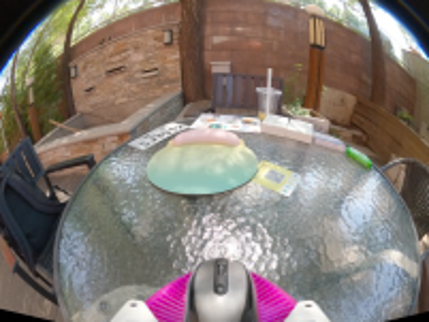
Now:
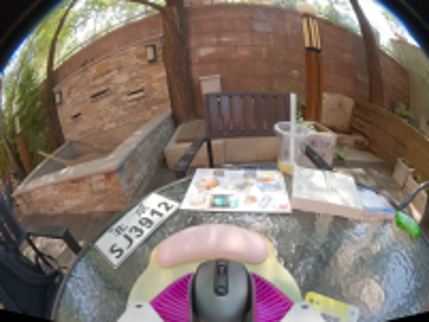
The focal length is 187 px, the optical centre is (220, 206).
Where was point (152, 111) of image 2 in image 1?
[163, 89]
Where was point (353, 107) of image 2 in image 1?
[355, 104]
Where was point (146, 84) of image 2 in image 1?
[160, 64]
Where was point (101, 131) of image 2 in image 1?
[113, 104]
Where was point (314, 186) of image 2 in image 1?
[278, 121]
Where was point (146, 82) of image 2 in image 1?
[160, 62]
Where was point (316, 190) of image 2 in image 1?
[279, 123]
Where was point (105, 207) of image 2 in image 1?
hidden
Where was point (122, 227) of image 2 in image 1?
[148, 135]
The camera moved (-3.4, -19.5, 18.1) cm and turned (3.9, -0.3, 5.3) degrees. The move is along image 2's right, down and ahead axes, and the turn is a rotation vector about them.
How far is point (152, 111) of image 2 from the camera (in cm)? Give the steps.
Same point in image 1: (163, 89)
Lens distortion: too large to triangulate
Estimated depth ≈ 268.2 cm
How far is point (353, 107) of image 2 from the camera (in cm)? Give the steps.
Same point in image 1: (355, 104)
Lens distortion: too large to triangulate
Estimated depth ≈ 244.1 cm
